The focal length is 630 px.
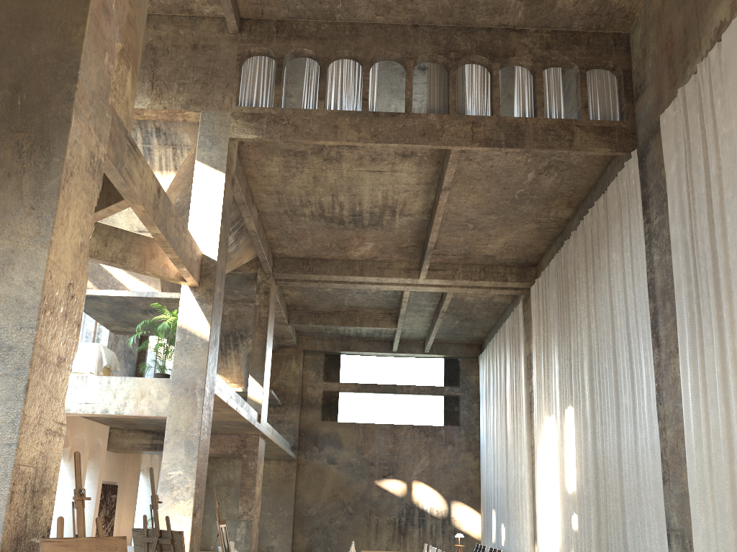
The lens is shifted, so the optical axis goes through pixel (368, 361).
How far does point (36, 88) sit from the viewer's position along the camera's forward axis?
15.5 feet

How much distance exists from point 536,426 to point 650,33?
33.8 ft

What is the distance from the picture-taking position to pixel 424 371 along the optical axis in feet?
188

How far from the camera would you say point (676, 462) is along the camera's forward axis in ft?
34.0

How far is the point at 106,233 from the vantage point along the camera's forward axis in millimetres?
10651

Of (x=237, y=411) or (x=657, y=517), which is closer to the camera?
(x=657, y=517)

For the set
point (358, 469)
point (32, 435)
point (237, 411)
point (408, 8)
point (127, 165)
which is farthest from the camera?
point (358, 469)

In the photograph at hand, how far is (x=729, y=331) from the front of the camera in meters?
8.62

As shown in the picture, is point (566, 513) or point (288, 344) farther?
point (288, 344)

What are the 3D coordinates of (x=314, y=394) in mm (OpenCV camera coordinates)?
(-2421, 1496, 28185)

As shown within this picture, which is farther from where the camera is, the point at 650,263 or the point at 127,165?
the point at 650,263

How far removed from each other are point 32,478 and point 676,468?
9575 millimetres

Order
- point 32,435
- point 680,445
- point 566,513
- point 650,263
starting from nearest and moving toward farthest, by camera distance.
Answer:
point 32,435
point 680,445
point 650,263
point 566,513

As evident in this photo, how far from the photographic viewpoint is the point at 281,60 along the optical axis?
41.8ft

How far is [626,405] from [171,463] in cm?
844

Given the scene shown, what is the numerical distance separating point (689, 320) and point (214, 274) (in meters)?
8.09

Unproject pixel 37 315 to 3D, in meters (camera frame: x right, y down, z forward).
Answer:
(-2.26, -0.32, 4.32)

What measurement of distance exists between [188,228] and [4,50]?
7.10m

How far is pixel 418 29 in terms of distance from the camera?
42.5 ft

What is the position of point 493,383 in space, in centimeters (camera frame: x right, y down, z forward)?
(486, 86, 2462)

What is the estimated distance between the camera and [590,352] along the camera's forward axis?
14.1m

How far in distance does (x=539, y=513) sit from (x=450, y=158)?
10089 mm

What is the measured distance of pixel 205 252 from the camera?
11768 millimetres
